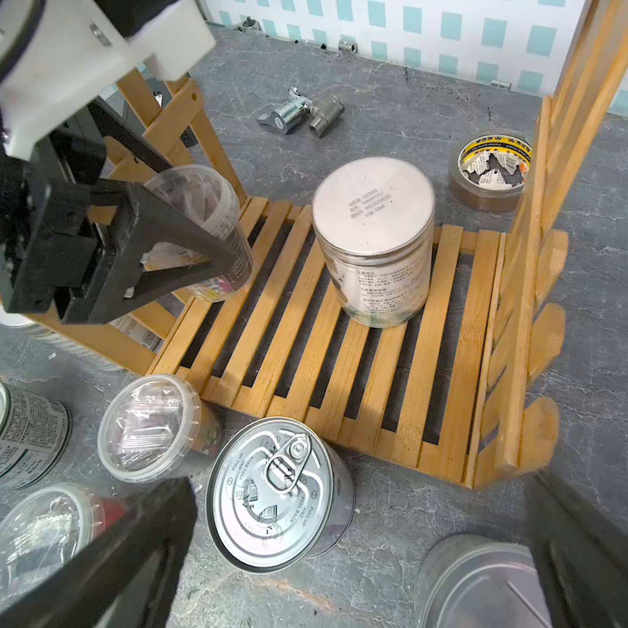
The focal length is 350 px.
To line up with the tape roll at (489,197), the gripper must shift right.
The silver tin at (279,502) lies roughly 0.13 metres from the fingertips.
The end effector points straight at the white-lidded jar at (373,199) after shifting 0.01 metres to the right and 0.04 metres up.
The approach depth from the fingertips to the tape roll at (489,197) is about 0.32 metres.
